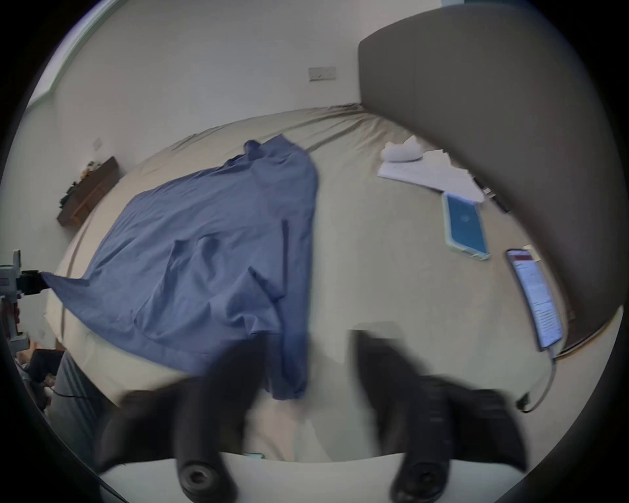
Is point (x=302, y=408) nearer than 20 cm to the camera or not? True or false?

True.

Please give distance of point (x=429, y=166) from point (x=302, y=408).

My estimate is 49 cm.

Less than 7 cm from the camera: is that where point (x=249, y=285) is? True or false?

False.

